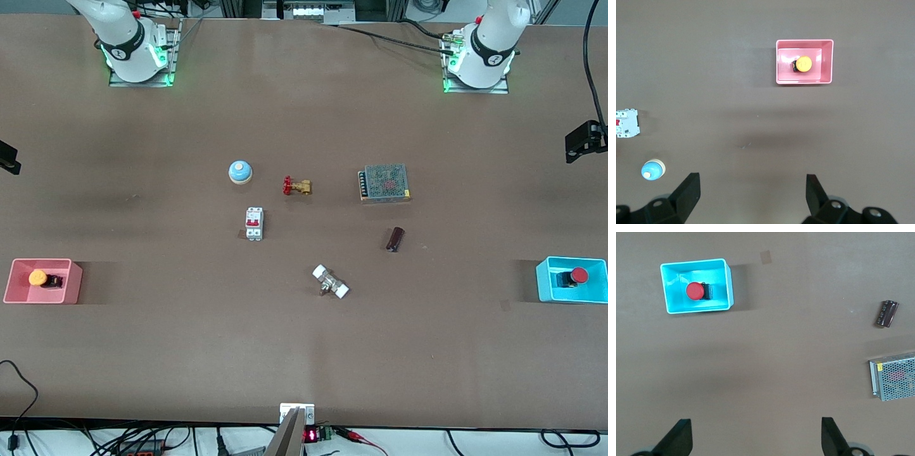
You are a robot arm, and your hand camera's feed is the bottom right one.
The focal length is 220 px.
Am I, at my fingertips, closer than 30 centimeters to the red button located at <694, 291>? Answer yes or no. no
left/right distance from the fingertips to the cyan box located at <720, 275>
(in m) left: 0.117 meters
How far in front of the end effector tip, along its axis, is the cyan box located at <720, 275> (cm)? about 38.6 centimeters
